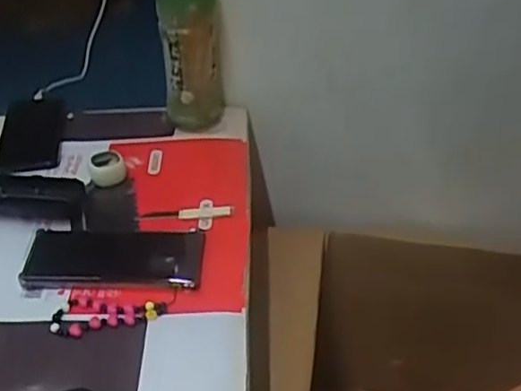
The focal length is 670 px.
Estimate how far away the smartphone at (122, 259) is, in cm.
63.0
